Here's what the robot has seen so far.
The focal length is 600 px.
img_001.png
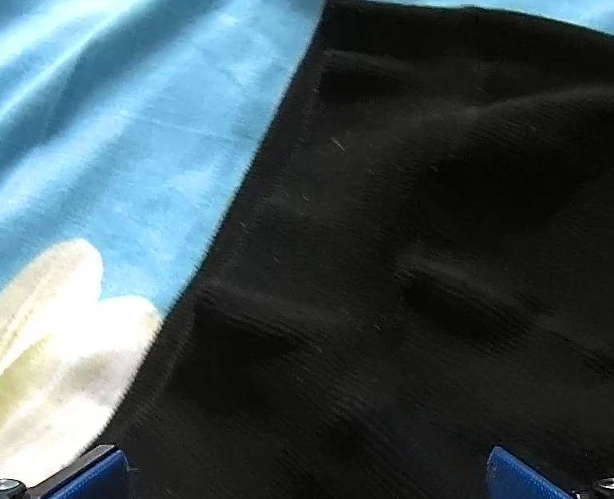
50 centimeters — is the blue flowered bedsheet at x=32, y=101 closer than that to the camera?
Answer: Yep.
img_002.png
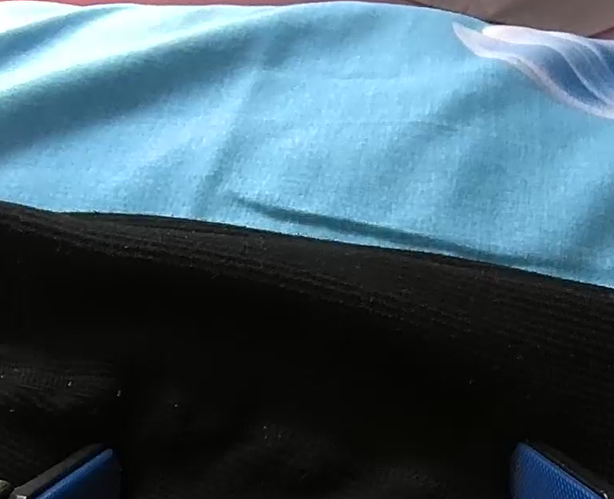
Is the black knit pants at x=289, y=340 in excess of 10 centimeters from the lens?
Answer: Yep.
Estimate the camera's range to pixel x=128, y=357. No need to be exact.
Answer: 15 centimeters.
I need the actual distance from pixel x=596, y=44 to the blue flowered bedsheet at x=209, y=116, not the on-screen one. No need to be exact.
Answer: 17 centimeters.
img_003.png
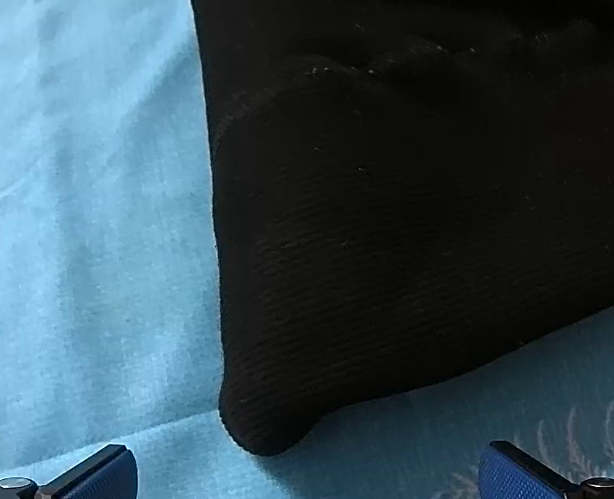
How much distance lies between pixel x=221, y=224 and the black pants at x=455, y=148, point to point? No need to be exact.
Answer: 8 centimeters.
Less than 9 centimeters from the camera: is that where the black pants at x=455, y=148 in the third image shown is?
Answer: Nope.
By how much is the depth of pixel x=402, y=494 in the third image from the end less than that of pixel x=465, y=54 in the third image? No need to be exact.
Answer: 4 centimeters.
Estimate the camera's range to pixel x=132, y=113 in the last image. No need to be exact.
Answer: 26 centimeters.
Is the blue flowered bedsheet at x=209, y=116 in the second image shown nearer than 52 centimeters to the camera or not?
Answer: Yep.
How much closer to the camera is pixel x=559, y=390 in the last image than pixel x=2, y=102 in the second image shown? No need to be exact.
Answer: 3 centimeters.
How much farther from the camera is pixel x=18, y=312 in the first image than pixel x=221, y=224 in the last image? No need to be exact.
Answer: 5 centimeters.
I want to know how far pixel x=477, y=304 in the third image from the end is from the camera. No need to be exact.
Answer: 20 centimeters.
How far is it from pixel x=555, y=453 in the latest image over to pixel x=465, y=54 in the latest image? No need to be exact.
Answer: 14 centimeters.
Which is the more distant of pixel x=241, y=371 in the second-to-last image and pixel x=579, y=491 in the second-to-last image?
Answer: Pixel x=241, y=371 in the second-to-last image.
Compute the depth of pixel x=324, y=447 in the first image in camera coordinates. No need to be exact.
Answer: 17 centimeters.
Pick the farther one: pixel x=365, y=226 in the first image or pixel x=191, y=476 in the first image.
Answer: Pixel x=365, y=226 in the first image.
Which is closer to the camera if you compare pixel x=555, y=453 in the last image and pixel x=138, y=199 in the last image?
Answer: Pixel x=555, y=453 in the last image.
